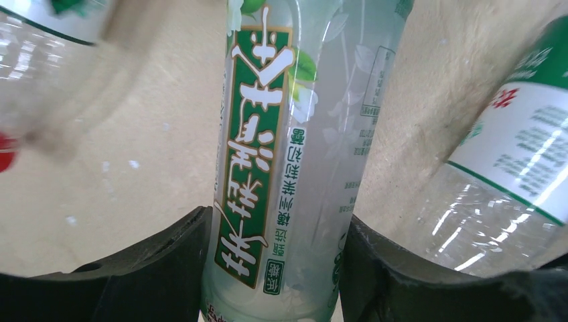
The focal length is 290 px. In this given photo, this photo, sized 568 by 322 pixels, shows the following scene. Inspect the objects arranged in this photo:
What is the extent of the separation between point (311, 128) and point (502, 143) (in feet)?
0.381

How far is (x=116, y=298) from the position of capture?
0.203 feet

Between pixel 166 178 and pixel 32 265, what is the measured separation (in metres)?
0.139

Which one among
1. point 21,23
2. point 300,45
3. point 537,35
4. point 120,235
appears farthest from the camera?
point 120,235

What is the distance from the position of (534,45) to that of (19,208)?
0.360 m

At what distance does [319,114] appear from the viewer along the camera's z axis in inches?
3.37

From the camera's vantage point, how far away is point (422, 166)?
0.646 feet

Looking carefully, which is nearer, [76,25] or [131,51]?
[76,25]

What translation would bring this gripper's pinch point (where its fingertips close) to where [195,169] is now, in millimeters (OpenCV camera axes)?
(-59, -20, 57)

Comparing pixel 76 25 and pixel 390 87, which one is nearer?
pixel 76 25

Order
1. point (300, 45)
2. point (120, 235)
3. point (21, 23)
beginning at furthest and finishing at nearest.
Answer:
point (120, 235) → point (21, 23) → point (300, 45)

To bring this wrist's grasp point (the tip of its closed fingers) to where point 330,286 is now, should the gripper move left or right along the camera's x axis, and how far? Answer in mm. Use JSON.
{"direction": "right", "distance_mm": 23}

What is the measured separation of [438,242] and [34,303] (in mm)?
186

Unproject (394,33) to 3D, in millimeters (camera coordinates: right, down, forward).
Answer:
(34, -41, 91)

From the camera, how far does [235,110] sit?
9.2cm

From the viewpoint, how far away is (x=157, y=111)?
0.648 feet

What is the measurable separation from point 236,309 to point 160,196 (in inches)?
5.33

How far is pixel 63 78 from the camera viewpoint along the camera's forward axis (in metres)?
0.164

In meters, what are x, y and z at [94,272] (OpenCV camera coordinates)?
(-0.045, 0.025, 0.066)

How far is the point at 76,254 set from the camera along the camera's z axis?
22.6cm

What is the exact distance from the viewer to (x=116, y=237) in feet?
0.723

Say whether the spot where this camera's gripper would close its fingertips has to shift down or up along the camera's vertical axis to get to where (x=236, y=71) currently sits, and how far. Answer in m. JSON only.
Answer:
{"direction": "up", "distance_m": 0.053}

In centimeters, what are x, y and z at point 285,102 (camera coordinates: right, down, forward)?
(-0.1, -1.8, 8.4)

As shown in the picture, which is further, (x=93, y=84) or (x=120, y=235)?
(x=120, y=235)

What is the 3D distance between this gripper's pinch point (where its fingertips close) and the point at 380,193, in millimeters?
90

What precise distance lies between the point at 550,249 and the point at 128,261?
26.9cm

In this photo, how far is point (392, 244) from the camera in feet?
0.304
